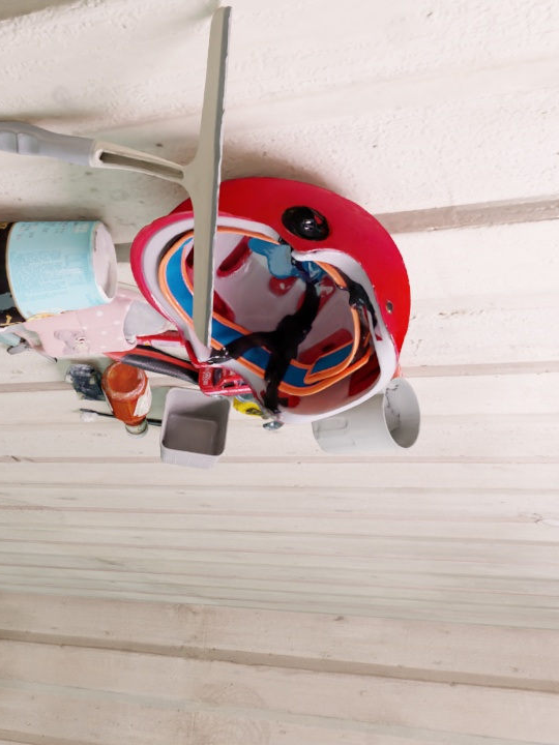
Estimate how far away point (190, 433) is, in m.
1.289
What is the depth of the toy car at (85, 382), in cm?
127.8
